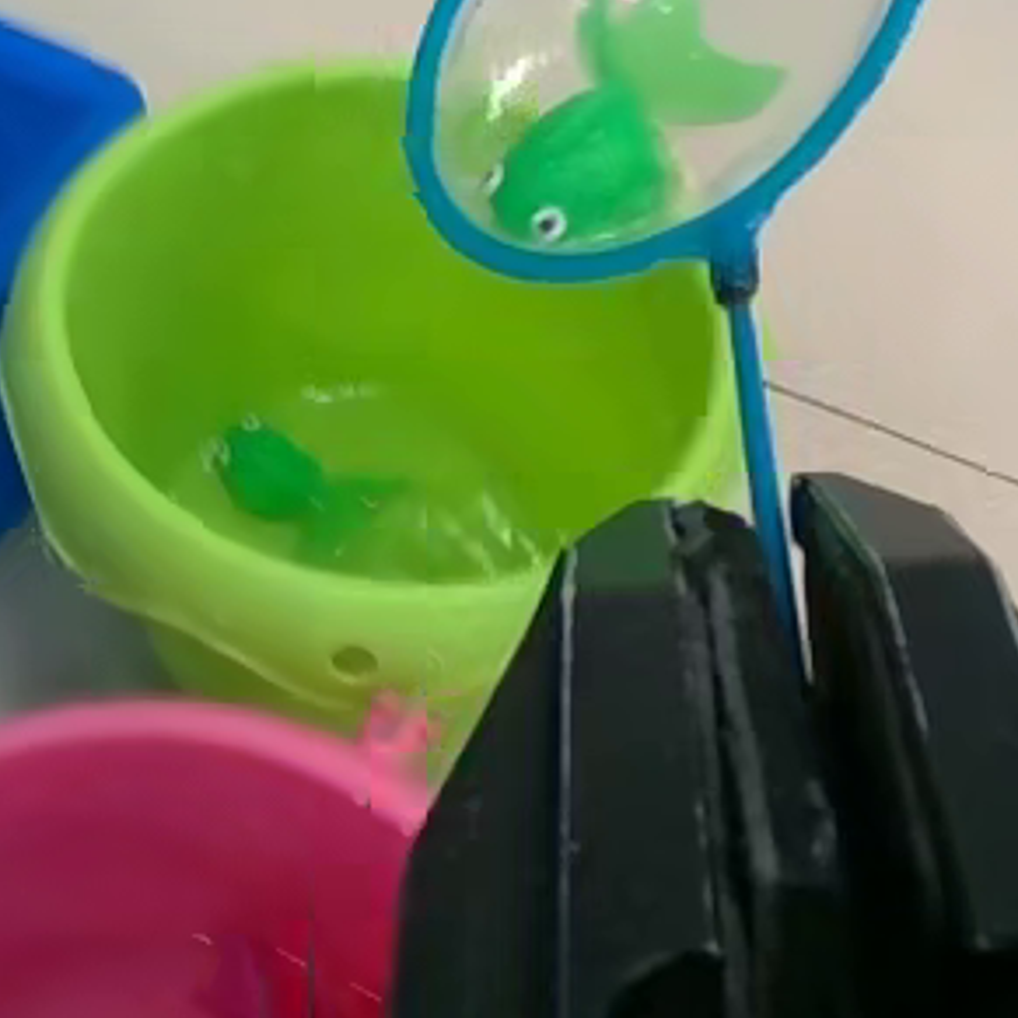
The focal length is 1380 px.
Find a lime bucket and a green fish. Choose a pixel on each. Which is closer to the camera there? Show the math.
Lime bucket: at (187, 232), depth: about 23.3 cm
Green fish: at (592, 176), depth: about 17.3 cm
Compare the depths: 17.3 < 23.3
Closer: green fish
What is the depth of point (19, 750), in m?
0.162
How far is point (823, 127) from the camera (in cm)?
16.6
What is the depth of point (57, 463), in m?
0.190
